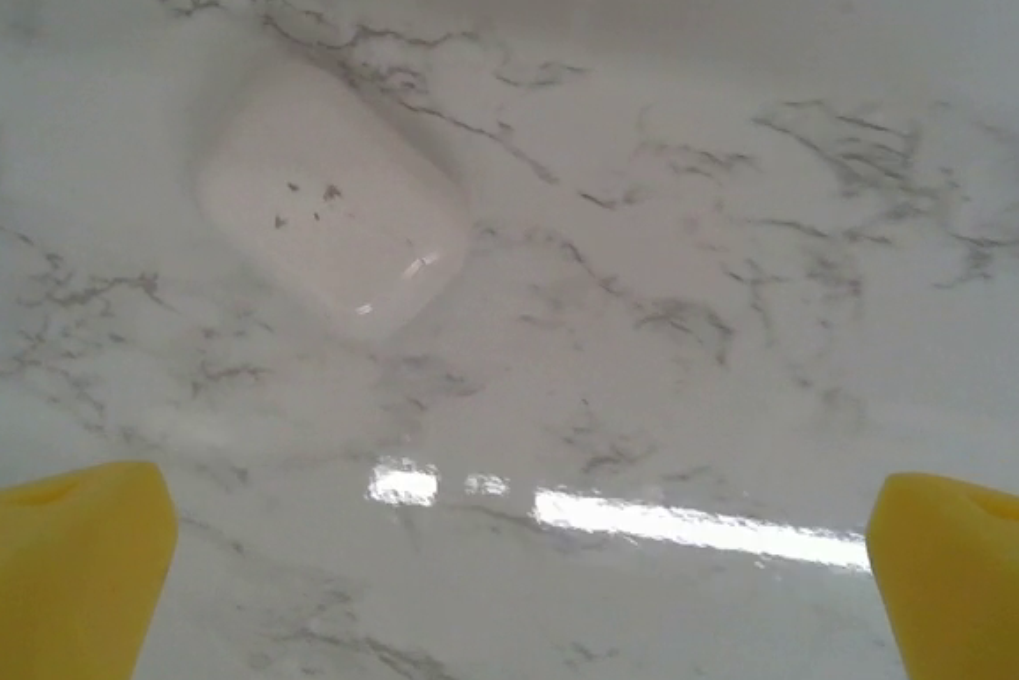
What width must the gripper clear to close on the pale pebble-shaped plastic case? Use centimetres. -> 4.2
From end to end, how long is the pale pebble-shaped plastic case? Use centimetres. -> 5.9
Please tell me the depth of the pale pebble-shaped plastic case as seen from the camera. Use centimetres. -> 14.4
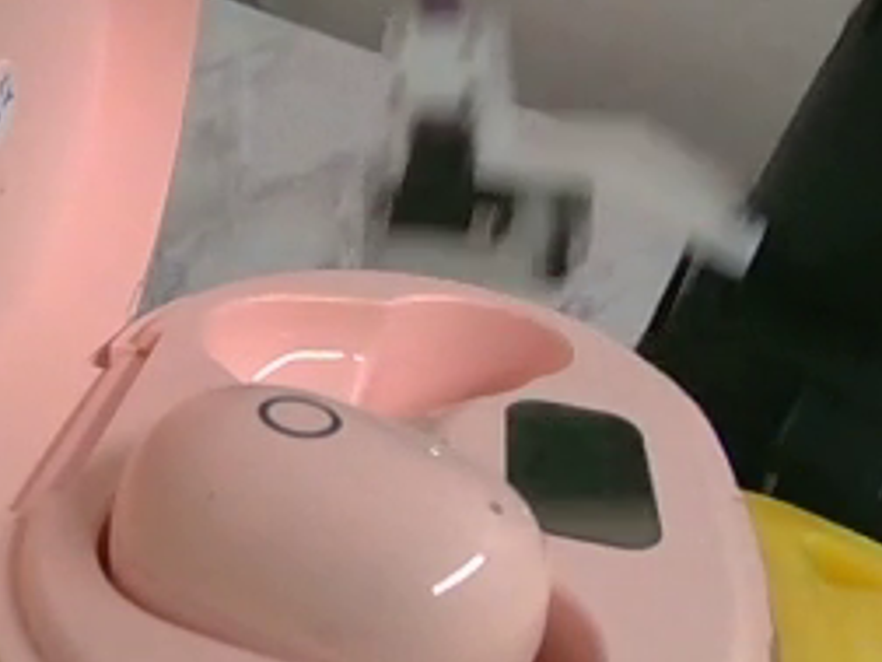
What width must the gripper clear to close on the peach-pink earbud? Use centimetres. -> 1.2
From end to end, how long is the peach-pink earbud? Use centimetres. -> 2.0
Please tell me the depth of the peach-pink earbud as seen from the camera. Use centimetres. -> 5.8
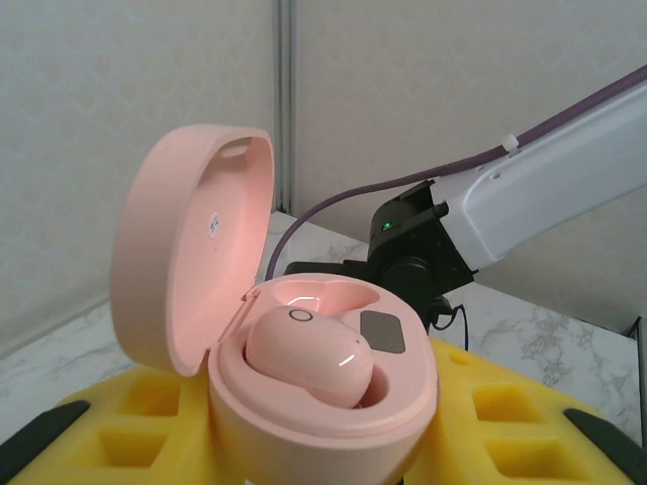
Please tell me the depth of the peach-pink charging case as seen from the camera. Use centimetres. -> 7.1
